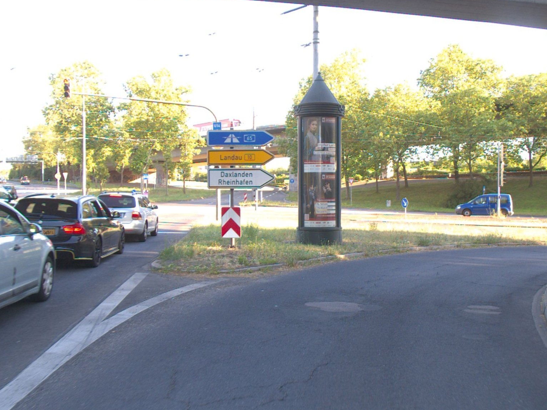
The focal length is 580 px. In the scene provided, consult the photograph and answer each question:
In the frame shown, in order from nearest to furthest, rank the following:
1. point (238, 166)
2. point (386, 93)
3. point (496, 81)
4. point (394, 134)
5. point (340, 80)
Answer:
point (238, 166) < point (394, 134) < point (386, 93) < point (340, 80) < point (496, 81)

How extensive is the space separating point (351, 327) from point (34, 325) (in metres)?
3.95

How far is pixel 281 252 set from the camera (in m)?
14.3

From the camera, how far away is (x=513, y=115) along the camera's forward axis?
62.7 metres

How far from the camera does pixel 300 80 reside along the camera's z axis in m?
69.2

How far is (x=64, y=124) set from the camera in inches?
2931

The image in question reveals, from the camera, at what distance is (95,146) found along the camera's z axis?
79.5 metres

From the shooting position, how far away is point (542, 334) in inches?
288

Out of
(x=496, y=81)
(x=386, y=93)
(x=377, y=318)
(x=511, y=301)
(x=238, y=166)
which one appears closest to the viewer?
(x=377, y=318)

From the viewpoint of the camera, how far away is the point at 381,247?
59.9 ft

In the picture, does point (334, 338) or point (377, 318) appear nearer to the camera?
point (334, 338)

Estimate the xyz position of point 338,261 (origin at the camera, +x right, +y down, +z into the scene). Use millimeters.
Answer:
(1736, 1427, 15272)

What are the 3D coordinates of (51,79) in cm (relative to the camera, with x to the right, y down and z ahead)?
(-2949, -1583, 7762)

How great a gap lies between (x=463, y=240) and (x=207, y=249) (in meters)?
12.3

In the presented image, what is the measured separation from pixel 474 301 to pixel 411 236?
12982mm

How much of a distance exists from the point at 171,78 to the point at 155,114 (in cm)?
583

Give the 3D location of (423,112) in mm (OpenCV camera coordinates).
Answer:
(16197, -9500, 61986)

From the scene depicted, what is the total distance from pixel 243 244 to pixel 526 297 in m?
8.48

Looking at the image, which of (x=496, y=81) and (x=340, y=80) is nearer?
(x=340, y=80)

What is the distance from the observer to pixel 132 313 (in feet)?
25.8

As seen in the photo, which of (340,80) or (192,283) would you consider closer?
(192,283)

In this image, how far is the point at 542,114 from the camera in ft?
212

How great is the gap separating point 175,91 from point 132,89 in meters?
5.91
